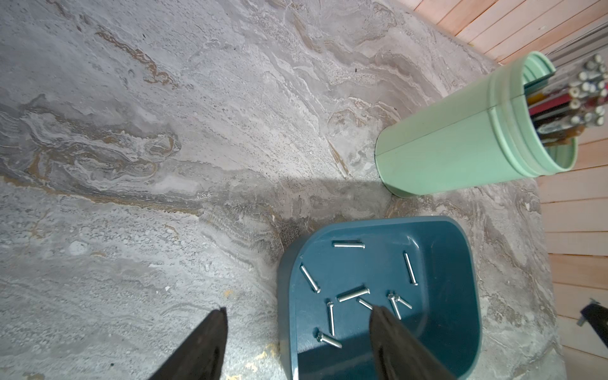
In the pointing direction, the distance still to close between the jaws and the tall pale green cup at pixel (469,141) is 13.0 cm.
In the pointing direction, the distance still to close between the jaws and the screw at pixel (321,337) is 7.5 cm.
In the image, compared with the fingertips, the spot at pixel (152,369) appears lower.
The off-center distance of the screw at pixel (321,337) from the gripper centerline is 2.5 cm to the right.
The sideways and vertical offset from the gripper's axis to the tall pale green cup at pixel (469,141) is 15.6 cm to the right and 4.1 cm up.
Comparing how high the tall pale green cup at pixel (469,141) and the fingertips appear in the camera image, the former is higher.
